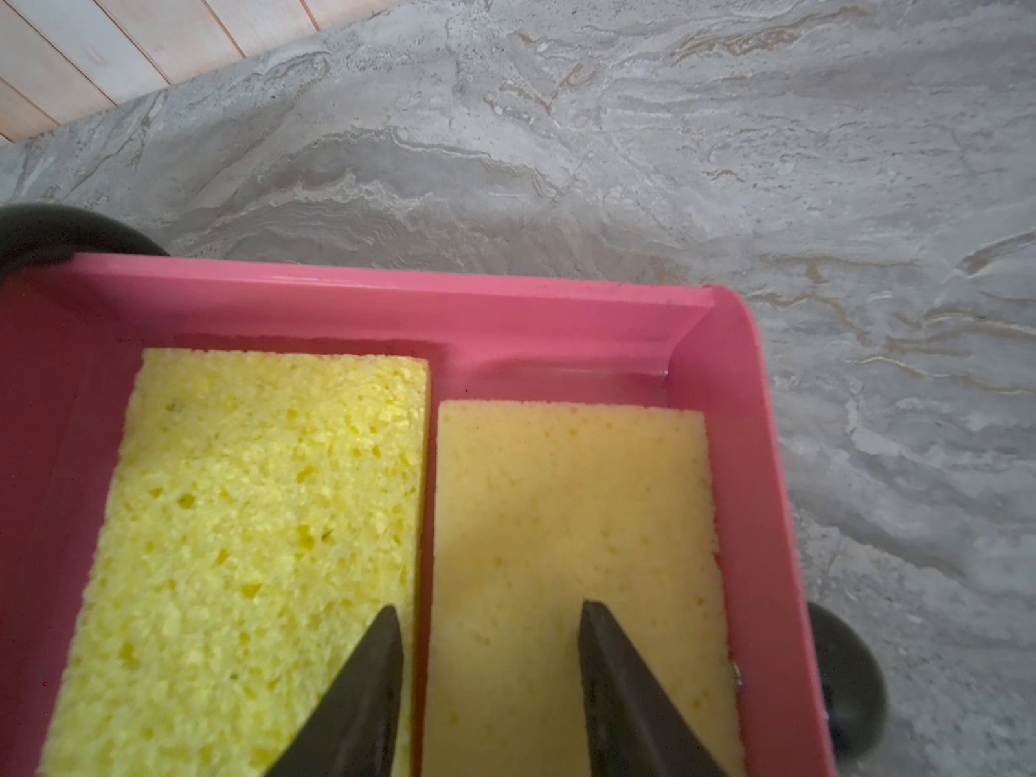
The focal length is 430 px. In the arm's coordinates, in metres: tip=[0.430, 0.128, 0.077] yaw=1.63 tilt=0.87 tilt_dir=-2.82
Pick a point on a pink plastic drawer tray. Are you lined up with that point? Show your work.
Pink plastic drawer tray: pixel (0, 522)
Going straight down, the gripper lands at: (498, 630)
Gap right in the picture ~ -0.110 m
Gap up in the picture ~ 0.021 m
Picture right, in the arm's axes = (cos(yaw), sin(yaw)) = (cos(1.63), sin(1.63)) = (-0.059, 0.998)
Picture up, in the arm's axes = (-sin(yaw), cos(yaw)) = (-0.998, -0.059)
Move = gap right * picture right + gap up * picture up = -0.110 * (-0.059, 0.998) + 0.021 * (-0.998, -0.059) = (-0.014, -0.111) m
New position = tip + move = (0.430, 0.128) + (-0.014, -0.111) = (0.416, 0.017) m
Distance to move = sqrt((-0.014)**2 + (-0.111)**2) = 0.112 m
Lined up (within 0.02 m)? 0.112 >= 0.02, so no
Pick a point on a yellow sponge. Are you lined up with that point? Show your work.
Yellow sponge: pixel (255, 557)
Going straight down, the gripper lands at: (498, 630)
Gap right in the picture ~ -0.055 m
Gap up in the picture ~ 0.014 m
Picture right, in the arm's axes = (cos(yaw), sin(yaw)) = (cos(1.63), sin(1.63)) = (-0.059, 0.998)
Picture up, in the arm's axes = (-sin(yaw), cos(yaw)) = (-0.998, -0.059)
Move = gap right * picture right + gap up * picture up = -0.055 * (-0.059, 0.998) + 0.014 * (-0.998, -0.059) = (-0.011, -0.056) m
New position = tip + move = (0.430, 0.128) + (-0.011, -0.056) = (0.419, 0.072) m
Distance to move = sqrt((-0.011)**2 + (-0.056)**2) = 0.057 m
Lined up (within 0.02 m)? 0.057 >= 0.02, so no
